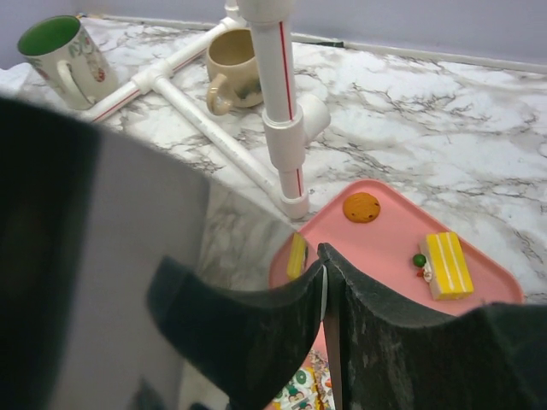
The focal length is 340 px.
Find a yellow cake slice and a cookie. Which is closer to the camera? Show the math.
Yellow cake slice: pixel (449, 264), depth ≈ 33.7 cm
Cookie: pixel (361, 207), depth ≈ 40.7 cm
Comparison: 33.7 < 40.7
Answer: yellow cake slice
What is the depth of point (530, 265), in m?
0.35
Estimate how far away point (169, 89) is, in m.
0.54
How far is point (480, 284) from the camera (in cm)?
34.8
